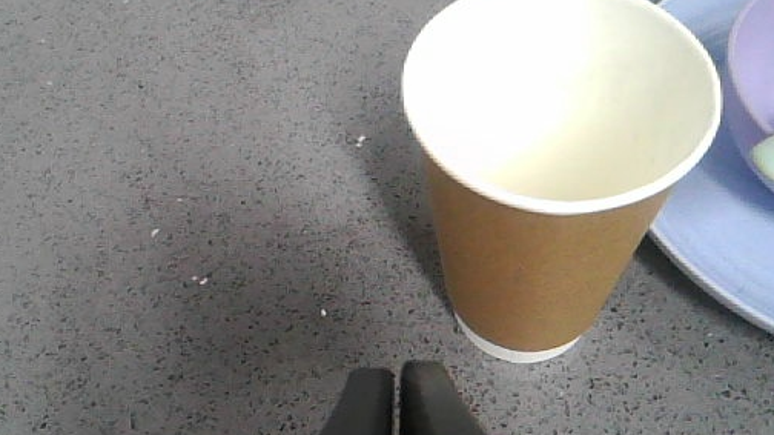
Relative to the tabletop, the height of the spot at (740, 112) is 5.2 centimetres.
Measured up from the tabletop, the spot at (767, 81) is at 2.1 centimetres.
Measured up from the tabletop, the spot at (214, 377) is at 0.0 centimetres.
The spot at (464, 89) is 10.6 centimetres above the tabletop.
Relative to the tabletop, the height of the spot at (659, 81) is 11.3 centimetres.
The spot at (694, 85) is 12.1 centimetres above the tabletop.
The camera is 28.7 centimetres above the tabletop.
